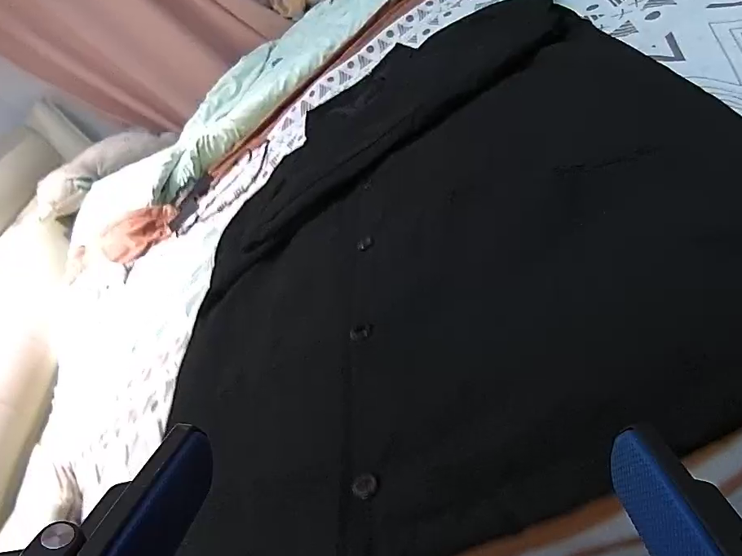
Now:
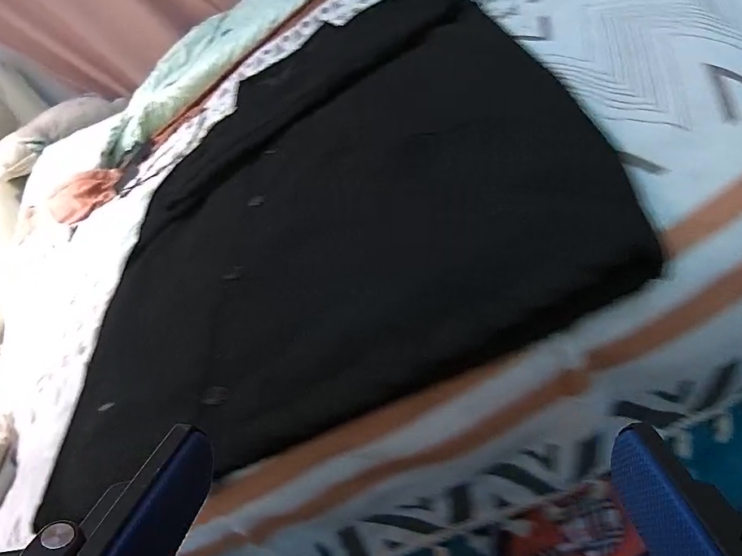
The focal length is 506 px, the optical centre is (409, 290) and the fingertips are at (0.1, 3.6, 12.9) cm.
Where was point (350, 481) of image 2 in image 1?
out of view
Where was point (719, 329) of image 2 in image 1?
out of view
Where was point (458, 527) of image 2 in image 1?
out of view
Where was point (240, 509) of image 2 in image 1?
out of view
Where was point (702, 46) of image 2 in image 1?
out of view
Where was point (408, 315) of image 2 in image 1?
[631, 390]
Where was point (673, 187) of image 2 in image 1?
out of view
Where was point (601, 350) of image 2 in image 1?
out of view
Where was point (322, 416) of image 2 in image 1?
[529, 514]
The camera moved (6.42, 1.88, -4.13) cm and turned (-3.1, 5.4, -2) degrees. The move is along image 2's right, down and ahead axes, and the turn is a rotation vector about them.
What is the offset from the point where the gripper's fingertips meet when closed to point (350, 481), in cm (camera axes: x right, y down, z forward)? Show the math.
Same point in image 1: out of view, so can't triangulate
Estimated depth ≈ 23.8 cm
Right of the camera ≈ -2.9 cm
Down from the camera ≈ 9.5 cm
From the fingertips = (right, down, depth) − fingertips = (-2.9, 9.5, 23.8) − (0.1, 3.6, 12.9) = (-3.0, 5.9, 10.9) cm
Between the fingers? no
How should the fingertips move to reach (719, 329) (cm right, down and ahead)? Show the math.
Same point in image 1: out of view, so can't triangulate
Estimated depth ≈ 19.1 cm
Right of the camera ≈ 13.6 cm
Down from the camera ≈ 1.7 cm
From the fingertips = (right, down, depth) − fingertips = (13.6, 1.7, 19.1) − (0.1, 3.6, 12.9) = (13.5, -1.9, 6.2) cm
Between the fingers? no
